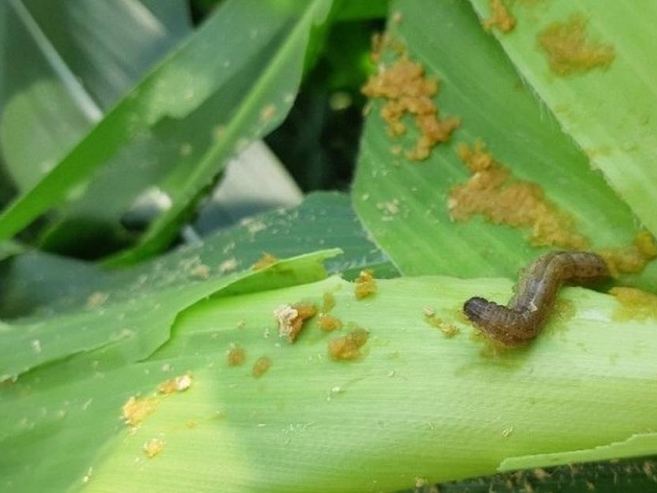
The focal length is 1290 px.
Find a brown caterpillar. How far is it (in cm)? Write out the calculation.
Location: (534, 295)
Edge pixels: (479, 329), (598, 256)
Size in the image = sqrt((598 - 479)^2 + (329 - 256)^2) = 140 px
Physical size: about 2.4 cm
Distance from the camera = focal length * physical size / size in the image = 1290 * 2.4 / 140 = 22.1 cm
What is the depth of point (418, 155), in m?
0.262
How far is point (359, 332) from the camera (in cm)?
22.9
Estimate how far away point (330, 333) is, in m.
0.231
